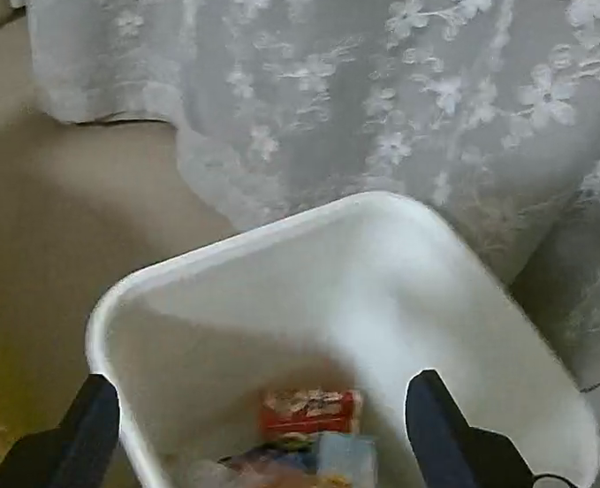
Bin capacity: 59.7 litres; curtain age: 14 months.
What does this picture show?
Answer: It shows a gripper's view into a white bin holding a few colourful packets, with a floral lace curtain behind it.
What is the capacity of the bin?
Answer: The bin's capacity is 59.7 litres.
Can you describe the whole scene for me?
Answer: A white bin with rounded corners stands in front of a sheer, flower-patterned curtain, with a beige surface to the left. A few items lie at the bottom of the bin, including a red packet and something pale blue. Two dark gripper fingers reach in from the lower edge of the view.
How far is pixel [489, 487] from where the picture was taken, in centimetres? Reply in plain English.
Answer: Pixel [489, 487] appears at a camera distance of 8.1cm.
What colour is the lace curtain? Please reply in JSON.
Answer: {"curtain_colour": "white"}
